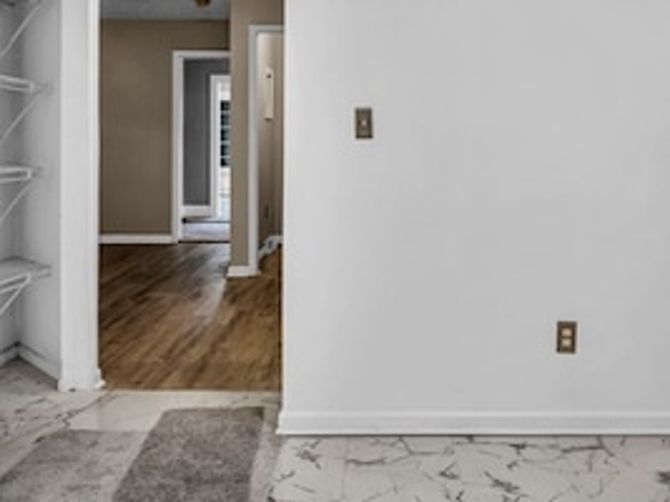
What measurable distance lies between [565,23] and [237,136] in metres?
4.16

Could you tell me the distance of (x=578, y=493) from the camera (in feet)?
7.81

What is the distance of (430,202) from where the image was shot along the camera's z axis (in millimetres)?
2854

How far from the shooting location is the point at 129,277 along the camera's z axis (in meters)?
6.62

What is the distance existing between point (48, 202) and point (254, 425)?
1.41 meters

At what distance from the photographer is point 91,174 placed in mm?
3681

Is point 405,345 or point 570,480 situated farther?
point 405,345

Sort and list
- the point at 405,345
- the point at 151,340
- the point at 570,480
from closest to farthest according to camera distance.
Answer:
the point at 570,480, the point at 405,345, the point at 151,340

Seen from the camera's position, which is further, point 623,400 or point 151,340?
point 151,340

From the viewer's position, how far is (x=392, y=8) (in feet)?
9.10

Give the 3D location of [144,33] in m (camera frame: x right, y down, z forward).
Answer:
(-1.83, -2.20, 8.15)

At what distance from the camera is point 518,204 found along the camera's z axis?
279 cm

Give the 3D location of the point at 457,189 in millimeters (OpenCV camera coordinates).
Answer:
(462, -229, 2827)

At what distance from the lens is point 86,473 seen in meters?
2.88

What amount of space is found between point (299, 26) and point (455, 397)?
150 centimetres

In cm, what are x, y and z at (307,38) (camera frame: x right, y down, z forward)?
(-9, -78, 286)

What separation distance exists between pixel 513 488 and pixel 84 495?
4.36 ft

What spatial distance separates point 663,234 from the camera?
2.69 metres

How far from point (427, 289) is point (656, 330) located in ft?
2.88

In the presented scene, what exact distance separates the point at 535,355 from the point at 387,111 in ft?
3.51

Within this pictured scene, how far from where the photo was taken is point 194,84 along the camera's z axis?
417 inches

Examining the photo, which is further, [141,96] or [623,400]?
[141,96]

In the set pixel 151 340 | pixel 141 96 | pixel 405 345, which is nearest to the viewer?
pixel 405 345
